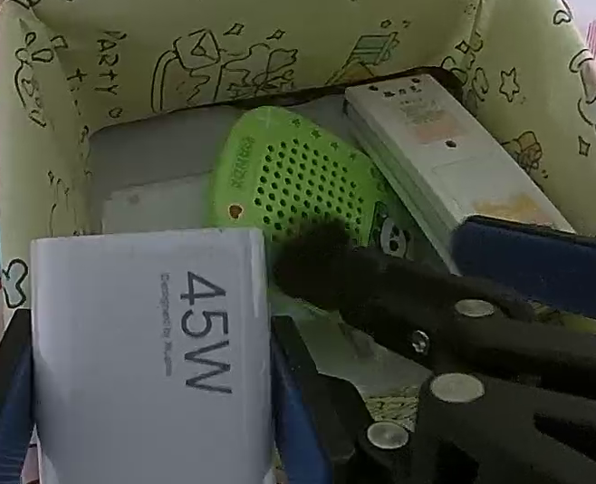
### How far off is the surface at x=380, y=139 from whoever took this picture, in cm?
21.8

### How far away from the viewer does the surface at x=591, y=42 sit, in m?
0.314

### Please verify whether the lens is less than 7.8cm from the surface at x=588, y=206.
No

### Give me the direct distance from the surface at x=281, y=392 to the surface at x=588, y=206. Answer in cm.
14.3

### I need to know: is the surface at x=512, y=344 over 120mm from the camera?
No

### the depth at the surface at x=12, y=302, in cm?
11.6

